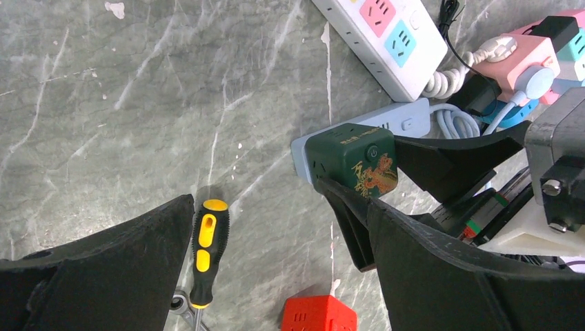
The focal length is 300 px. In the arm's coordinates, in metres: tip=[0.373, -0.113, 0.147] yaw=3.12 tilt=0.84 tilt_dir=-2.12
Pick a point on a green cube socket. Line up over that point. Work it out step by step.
Green cube socket: pixel (350, 151)
Where the gripper would land: (211, 161)
Error right in the picture ≈ 0.083 m
Error up in the picture ≈ 0.016 m
Picture right, in the arm's axes = (cos(yaw), sin(yaw)) = (cos(3.12), sin(3.12)) = (-1.000, 0.022)
Picture up, in the arm's axes = (-sin(yaw), cos(yaw)) = (-0.022, -1.000)
Move = error right * picture right + error up * picture up = 0.083 * (-1.000, 0.022) + 0.016 * (-0.022, -1.000) = (-0.083, -0.014) m
New position = tip + move = (0.373, -0.113) + (-0.083, -0.014) = (0.290, -0.127) m
Length of the move = sqrt((-0.083)^2 + (-0.014)^2) = 0.084 m
Lined up to begin with (within 0.02 m)? 0.084 >= 0.02, so no
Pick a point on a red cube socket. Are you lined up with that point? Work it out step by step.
Red cube socket: pixel (313, 313)
Where the gripper would land: (211, 161)
Error right in the picture ≈ 0.089 m
Error up in the picture ≈ -0.160 m
Picture right, in the arm's axes = (cos(yaw), sin(yaw)) = (cos(3.12), sin(3.12)) = (-1.000, 0.022)
Picture up, in the arm's axes = (-sin(yaw), cos(yaw)) = (-0.022, -1.000)
Move = error right * picture right + error up * picture up = 0.089 * (-1.000, 0.022) + (-0.160) * (-0.022, -1.000) = (-0.085, 0.162) m
New position = tip + move = (0.373, -0.113) + (-0.085, 0.162) = (0.288, 0.049) m
Length of the move = sqrt((-0.085)^2 + 0.162^2) = 0.183 m
Lined up (within 0.02 m)? 0.183 >= 0.02, so no
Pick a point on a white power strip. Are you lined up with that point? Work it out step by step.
White power strip: pixel (386, 29)
Where the gripper would land: (211, 161)
Error right in the picture ≈ 0.162 m
Error up in the picture ≈ 0.125 m
Picture right, in the arm's axes = (cos(yaw), sin(yaw)) = (cos(3.12), sin(3.12)) = (-1.000, 0.022)
Picture up, in the arm's axes = (-sin(yaw), cos(yaw)) = (-0.022, -1.000)
Move = error right * picture right + error up * picture up = 0.162 * (-1.000, 0.022) + 0.125 * (-0.022, -1.000) = (-0.165, -0.121) m
New position = tip + move = (0.373, -0.113) + (-0.165, -0.121) = (0.208, -0.234) m
Length of the move = sqrt((-0.165)^2 + (-0.121)^2) = 0.205 m
Lined up (within 0.02 m)? 0.205 >= 0.02, so no
